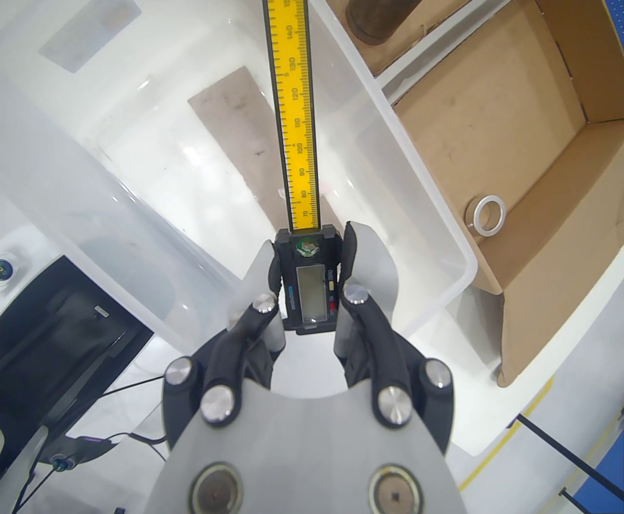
**Question:** What's the range from the camera to the digital caliper @ (292, 121) in centimeters? Roughly is fine.
**Answer:** About 10 cm.

**Question:** What's the range from the camera to the spot at pixel (495, 95) in centimeters? Roughly is fine.
**Answer:** About 25 cm.

**Question:** What's the range from the camera to the spot at pixel (377, 197) in centimeters? Roughly is fine.
**Answer:** About 25 cm.

